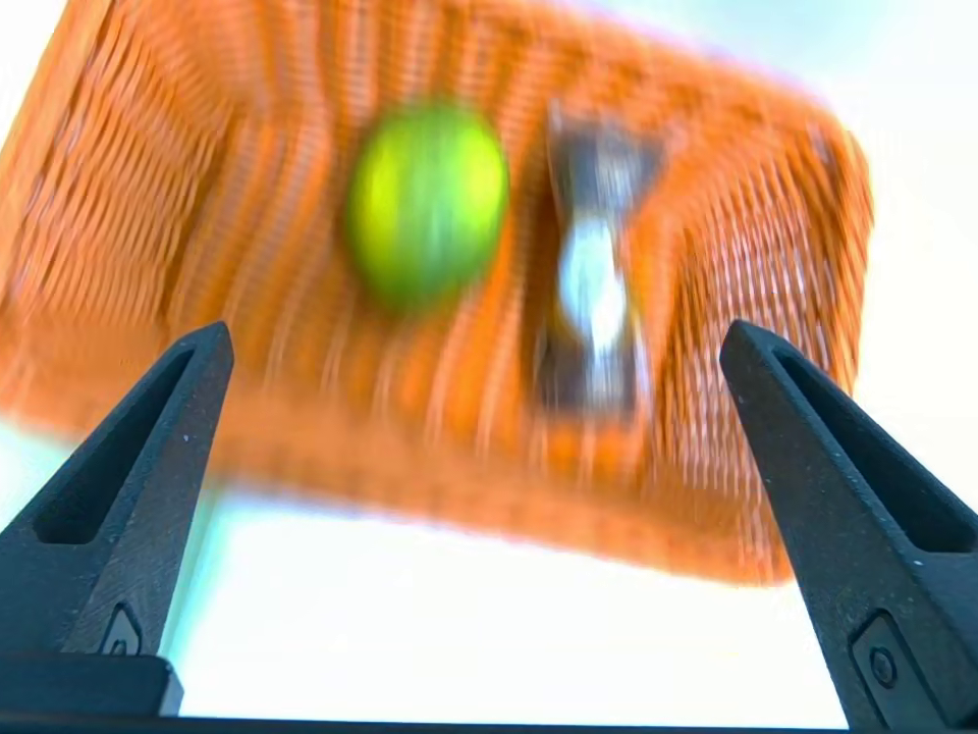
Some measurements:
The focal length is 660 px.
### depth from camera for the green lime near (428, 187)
23.3 cm

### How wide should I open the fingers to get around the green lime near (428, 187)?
5.7 cm

